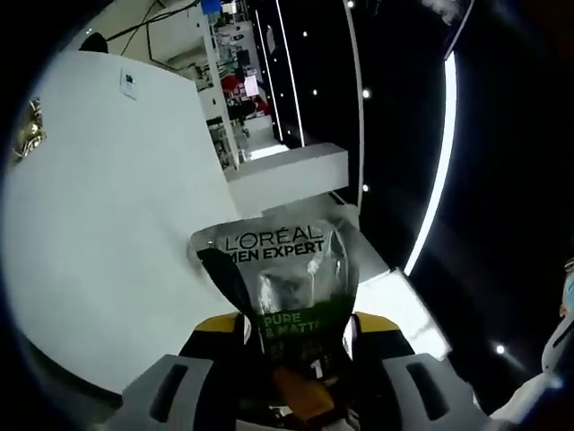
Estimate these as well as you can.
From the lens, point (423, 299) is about 2.29 m away.
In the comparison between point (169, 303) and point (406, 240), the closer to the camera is point (169, 303).
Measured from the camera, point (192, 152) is 0.55 m away.
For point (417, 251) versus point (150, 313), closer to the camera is point (150, 313).
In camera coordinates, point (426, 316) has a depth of 2.11 m.
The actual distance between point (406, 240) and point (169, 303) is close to 3.05 m.
